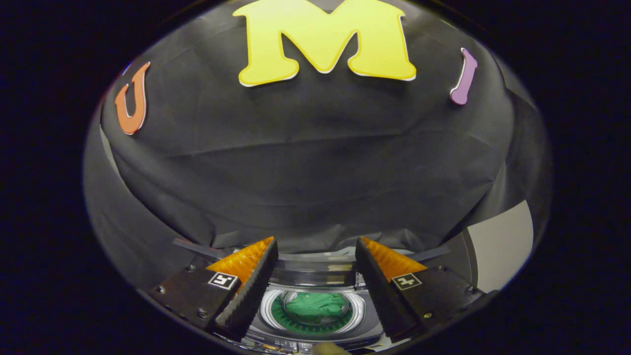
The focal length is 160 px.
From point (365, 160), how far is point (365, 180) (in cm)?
9.7

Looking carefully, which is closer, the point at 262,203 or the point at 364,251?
the point at 364,251

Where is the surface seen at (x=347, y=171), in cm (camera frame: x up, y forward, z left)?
(4.4, 50.2, -8.6)

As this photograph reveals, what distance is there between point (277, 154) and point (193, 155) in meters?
0.283

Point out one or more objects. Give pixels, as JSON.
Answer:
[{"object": "washing machine lid", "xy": [315, 268]}, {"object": "small top-loading washing machine", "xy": [315, 337]}, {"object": "pale grey panel", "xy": [500, 242]}]

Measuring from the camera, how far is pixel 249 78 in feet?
0.756

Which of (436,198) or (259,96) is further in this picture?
(436,198)

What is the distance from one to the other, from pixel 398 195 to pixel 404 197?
0.037 m

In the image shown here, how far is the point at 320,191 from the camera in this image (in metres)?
0.553

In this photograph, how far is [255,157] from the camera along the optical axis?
1.389 feet

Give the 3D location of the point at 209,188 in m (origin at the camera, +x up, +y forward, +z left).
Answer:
(-0.018, 0.513, 0.418)

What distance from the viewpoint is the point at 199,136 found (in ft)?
1.105

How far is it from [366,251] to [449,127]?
1.803 ft

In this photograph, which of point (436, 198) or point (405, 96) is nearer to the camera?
point (405, 96)

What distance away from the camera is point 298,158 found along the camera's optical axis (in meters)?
0.442

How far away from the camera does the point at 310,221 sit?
1.940 feet

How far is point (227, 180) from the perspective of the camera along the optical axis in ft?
1.602

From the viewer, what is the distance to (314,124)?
1.162 ft
